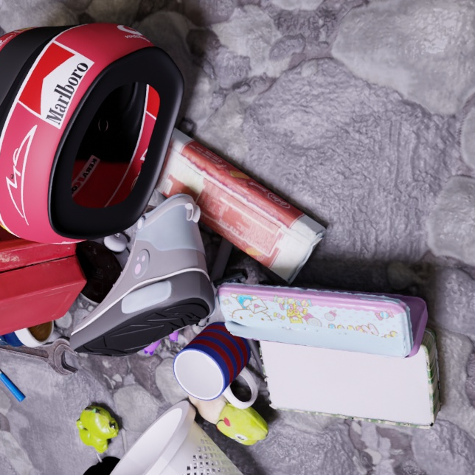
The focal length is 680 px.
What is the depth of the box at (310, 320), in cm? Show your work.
Edge pixels: (219, 305), (426, 329)
Physical size ≈ 22.7 cm
Size in the image = √((426 - 219)² + (329 - 305)²) = 208 px
Depth = focal length × physical size / size in the image = 680 × 22.7 / 208 = 74.2 cm
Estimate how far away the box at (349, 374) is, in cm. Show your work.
Edge pixels: (267, 390), (439, 378)
Physical size ≈ 20.4 cm
Size in the image = √((439 - 267)² + (390 - 378)²) = 172 px
Depth = focal length × physical size / size in the image = 680 × 20.4 / 172 = 80.7 cm
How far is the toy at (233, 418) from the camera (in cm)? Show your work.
Edge pixels: (190, 397), (266, 437)
Physical size ≈ 11.5 cm
Size in the image = √((266 - 190)² + (437 - 397)²) = 86 px
Depth = focal length × physical size / size in the image = 680 × 11.5 / 86 = 90.9 cm
